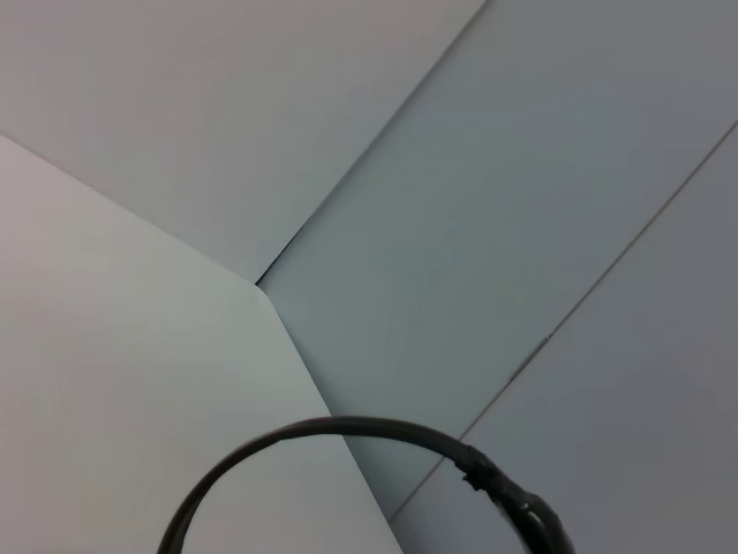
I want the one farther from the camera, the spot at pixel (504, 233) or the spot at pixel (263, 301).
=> The spot at pixel (263, 301)
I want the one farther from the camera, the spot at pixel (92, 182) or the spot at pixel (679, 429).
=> The spot at pixel (92, 182)
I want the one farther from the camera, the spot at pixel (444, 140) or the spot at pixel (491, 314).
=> The spot at pixel (444, 140)
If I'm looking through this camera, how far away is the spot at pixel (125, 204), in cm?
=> ~76.2 centimetres
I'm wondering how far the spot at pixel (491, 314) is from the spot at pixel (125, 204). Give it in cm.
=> ~41.6 centimetres
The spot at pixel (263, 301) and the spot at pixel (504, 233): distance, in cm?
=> ~32.4 centimetres
